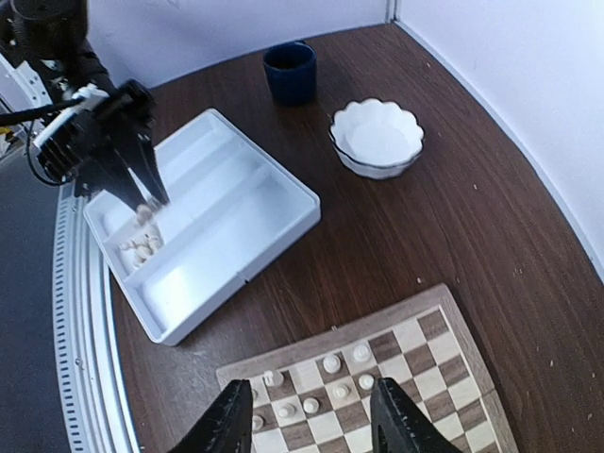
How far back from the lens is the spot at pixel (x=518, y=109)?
About 467 millimetres from the camera.
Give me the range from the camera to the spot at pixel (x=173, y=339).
Close to 347 millimetres.
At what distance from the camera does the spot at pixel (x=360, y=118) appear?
It's about 491 millimetres away.
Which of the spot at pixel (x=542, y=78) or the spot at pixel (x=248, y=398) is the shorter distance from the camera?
The spot at pixel (x=248, y=398) sits closer.
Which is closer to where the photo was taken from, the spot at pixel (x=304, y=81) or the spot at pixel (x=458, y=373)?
It's the spot at pixel (x=458, y=373).
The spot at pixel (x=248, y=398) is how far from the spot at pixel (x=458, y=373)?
About 302 millimetres apart.
